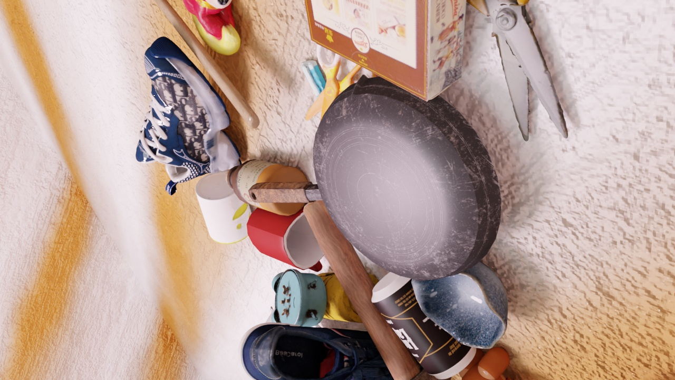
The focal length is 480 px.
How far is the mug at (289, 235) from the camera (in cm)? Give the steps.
Edges: (250, 239), (316, 239)
Actual size ≈ 9.9 cm
Size in pixels = 316 − 250 = 66 px
Depth = focal length × actual size ÷ size in pixels = 480 × 9.9 ÷ 66 = 72.0 cm
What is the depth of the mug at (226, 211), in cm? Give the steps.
Edges: (213, 173), (236, 242)
Actual size ≈ 12.9 cm
Size in pixels = √((236 − 213)² + (242 − 173)²) = 73 px
Depth = focal length × actual size ÷ size in pixels = 480 × 12.9 ÷ 73 = 84.8 cm
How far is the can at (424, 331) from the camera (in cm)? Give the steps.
Edges: (377, 281), (462, 370)
Actual size ≈ 14.8 cm
Size in pixels = √((462 − 377)² + (370 − 281)²) = 123 px
Depth = focal length × actual size ÷ size in pixels = 480 × 14.8 ÷ 123 = 57.8 cm
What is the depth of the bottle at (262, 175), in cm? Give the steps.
Edges: (232, 188), (303, 203)
Actual size ≈ 10.6 cm
Size in pixels = √((303 − 232)² + (203 − 188)²) = 73 px
Depth = focal length × actual size ÷ size in pixels = 480 × 10.6 ÷ 73 = 69.7 cm
